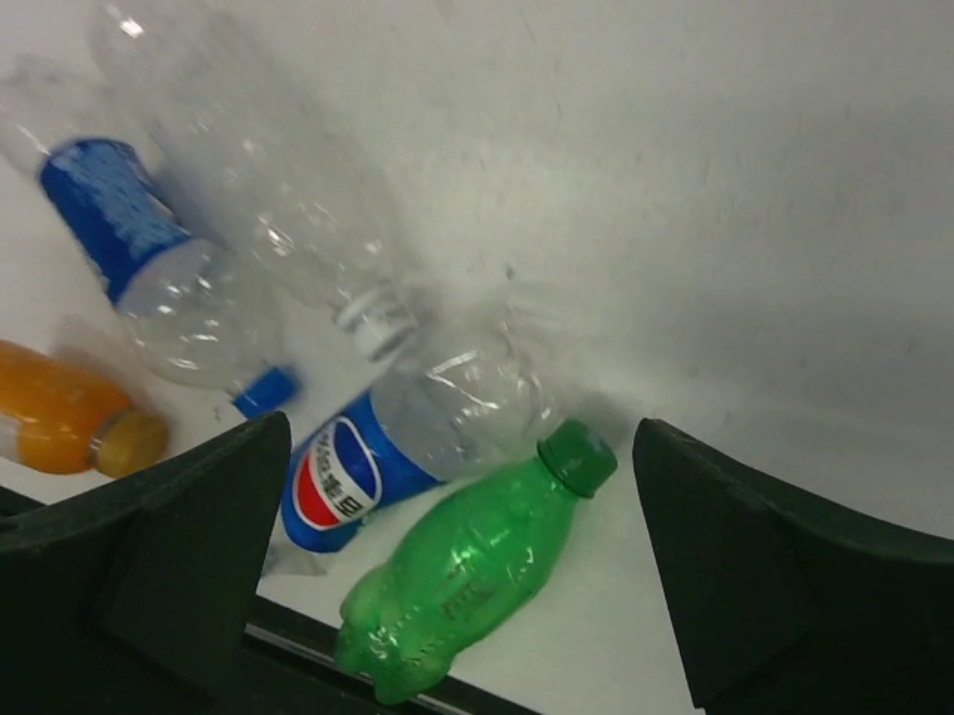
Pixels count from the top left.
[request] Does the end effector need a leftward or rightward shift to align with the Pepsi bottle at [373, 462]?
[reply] left
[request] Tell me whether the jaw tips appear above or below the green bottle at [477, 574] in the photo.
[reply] above
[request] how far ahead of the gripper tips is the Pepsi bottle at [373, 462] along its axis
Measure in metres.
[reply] 0.046 m
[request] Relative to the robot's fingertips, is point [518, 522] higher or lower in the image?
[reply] lower
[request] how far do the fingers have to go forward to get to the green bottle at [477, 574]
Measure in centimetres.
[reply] 0.5 cm
